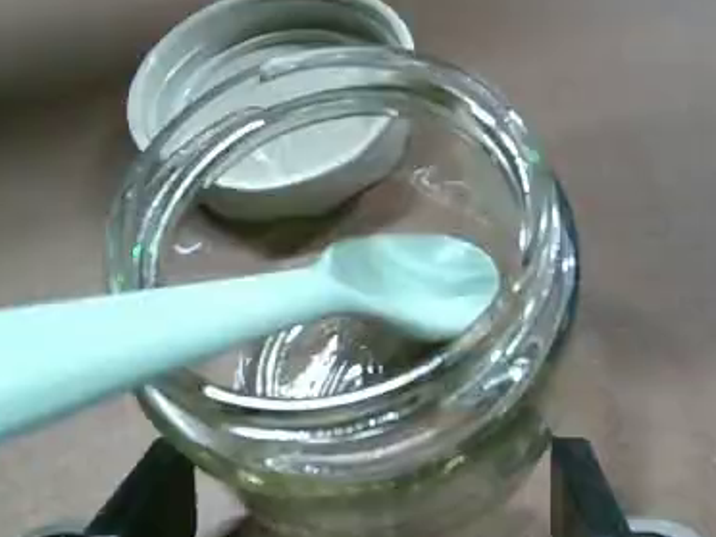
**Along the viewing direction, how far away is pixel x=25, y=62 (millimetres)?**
275

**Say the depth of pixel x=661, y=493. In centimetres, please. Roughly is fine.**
16

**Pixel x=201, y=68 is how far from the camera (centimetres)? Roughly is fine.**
24

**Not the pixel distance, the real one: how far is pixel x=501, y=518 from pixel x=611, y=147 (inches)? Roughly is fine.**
4

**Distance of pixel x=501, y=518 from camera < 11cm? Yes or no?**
no

